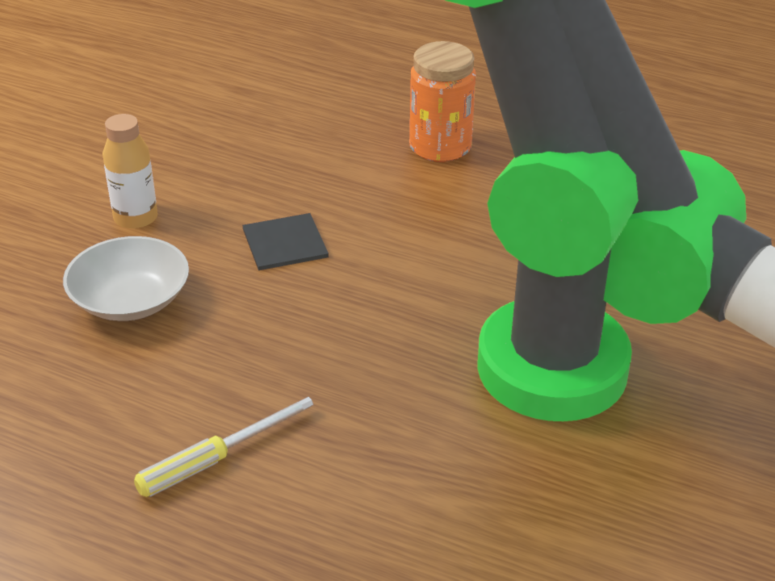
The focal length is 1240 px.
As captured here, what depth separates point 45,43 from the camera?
58.93 inches

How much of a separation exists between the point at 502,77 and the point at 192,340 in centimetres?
38.5

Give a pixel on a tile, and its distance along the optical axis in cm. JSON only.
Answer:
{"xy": [285, 241], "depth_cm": 118.7}

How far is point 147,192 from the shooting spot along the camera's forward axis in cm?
119.4

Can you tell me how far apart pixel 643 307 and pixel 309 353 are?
291 millimetres

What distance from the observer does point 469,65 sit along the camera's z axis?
124.0 centimetres

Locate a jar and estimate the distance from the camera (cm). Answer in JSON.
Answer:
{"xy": [441, 101], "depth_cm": 124.9}

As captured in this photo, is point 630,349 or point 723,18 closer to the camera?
point 630,349

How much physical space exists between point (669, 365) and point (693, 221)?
7.15 inches

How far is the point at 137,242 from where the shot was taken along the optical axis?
1148mm

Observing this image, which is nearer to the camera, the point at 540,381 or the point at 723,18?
the point at 540,381

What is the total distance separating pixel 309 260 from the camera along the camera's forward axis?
3.841 ft

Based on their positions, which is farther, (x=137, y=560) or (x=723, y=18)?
(x=723, y=18)

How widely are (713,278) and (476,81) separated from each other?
574mm

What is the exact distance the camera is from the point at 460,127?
1.275 metres

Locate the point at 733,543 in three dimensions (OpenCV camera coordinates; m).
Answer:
(0.256, 0.187, 0.915)

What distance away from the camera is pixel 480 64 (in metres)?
1.464

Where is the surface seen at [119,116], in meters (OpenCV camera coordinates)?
(-0.252, -0.164, 1.166)

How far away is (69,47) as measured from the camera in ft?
4.887
